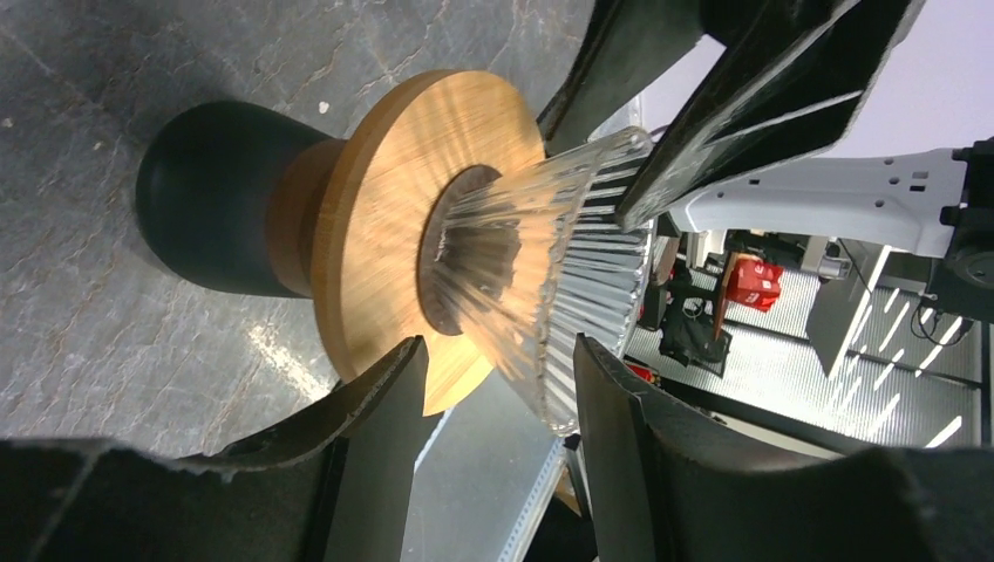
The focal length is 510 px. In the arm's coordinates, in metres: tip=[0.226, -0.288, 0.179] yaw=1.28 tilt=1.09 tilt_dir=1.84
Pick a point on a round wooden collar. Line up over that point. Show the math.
Round wooden collar: at (450, 123)
Going straight down, the gripper lands at: (461, 334)
Offset right in the picture ≈ 0.016 m (measured parallel to the ground, though from here the point appears left of the landing spot)
Offset up in the picture ≈ 0.060 m
Picture right, in the arm's axes = (cos(yaw), sin(yaw)) = (cos(1.28), sin(1.28)) = (0.287, 0.958)
Picture up, in the arm's axes = (-sin(yaw), cos(yaw)) = (-0.958, 0.287)
Move = offset right × picture right + offset up × picture up = 0.016 × (0.287, 0.958) + 0.060 × (-0.958, 0.287) = (-0.053, 0.033) m
Target = tip + move = (0.226, -0.288) + (-0.053, 0.033) = (0.173, -0.255) m
Length of the move = √((-0.053)² + 0.033²) = 0.062 m
Lined up before the move (within 0.02 m)? 0.062 ≥ 0.02, so no
